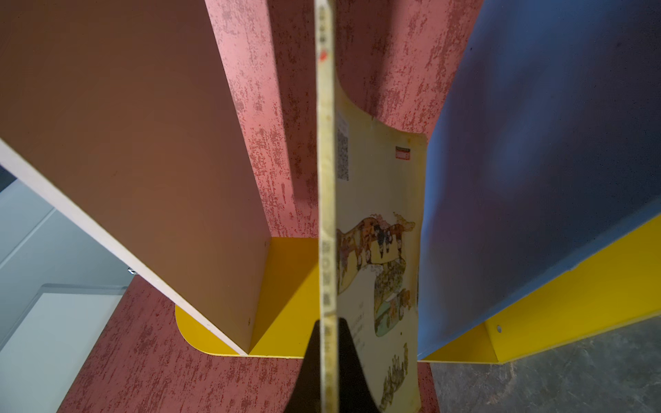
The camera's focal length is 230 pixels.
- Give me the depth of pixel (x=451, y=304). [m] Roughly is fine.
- 0.25 metres
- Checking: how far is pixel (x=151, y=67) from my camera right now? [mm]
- 152 millimetres
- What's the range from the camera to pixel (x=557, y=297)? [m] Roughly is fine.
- 0.27 metres
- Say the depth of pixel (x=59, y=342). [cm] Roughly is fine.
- 67 centimetres
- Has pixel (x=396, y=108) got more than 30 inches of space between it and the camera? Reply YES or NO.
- NO
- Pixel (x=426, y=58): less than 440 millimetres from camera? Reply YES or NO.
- YES
